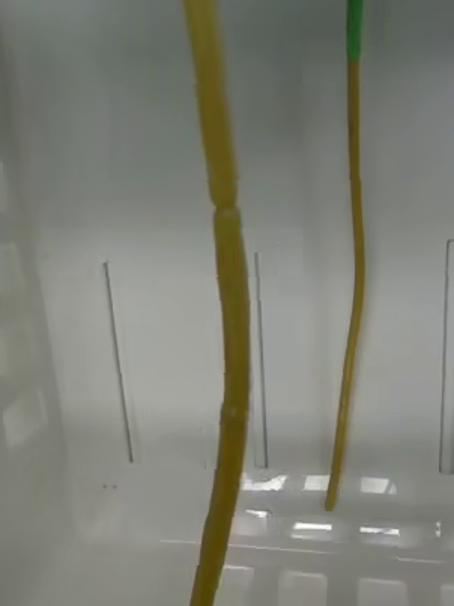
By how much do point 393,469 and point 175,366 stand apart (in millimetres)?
80

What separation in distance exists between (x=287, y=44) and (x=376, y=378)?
10.1cm

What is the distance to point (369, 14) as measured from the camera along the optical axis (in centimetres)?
17.0

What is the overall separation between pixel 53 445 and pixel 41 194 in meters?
0.088

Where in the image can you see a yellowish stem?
(229,345)

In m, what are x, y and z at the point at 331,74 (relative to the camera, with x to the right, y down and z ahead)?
(0.028, -0.063, 0.175)

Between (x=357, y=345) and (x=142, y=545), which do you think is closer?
(x=357, y=345)

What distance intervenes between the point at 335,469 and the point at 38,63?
6.38 inches

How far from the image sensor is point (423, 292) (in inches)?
7.11

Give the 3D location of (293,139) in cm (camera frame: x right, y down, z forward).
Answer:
(1.9, -4.7, 18.0)

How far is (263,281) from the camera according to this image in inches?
7.46

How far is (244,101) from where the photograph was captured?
7.10 inches

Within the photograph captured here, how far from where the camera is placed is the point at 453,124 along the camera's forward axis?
0.561 feet

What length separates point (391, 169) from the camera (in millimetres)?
176

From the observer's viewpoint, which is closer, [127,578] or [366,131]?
[366,131]

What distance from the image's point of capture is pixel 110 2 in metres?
0.183

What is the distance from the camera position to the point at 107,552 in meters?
0.209
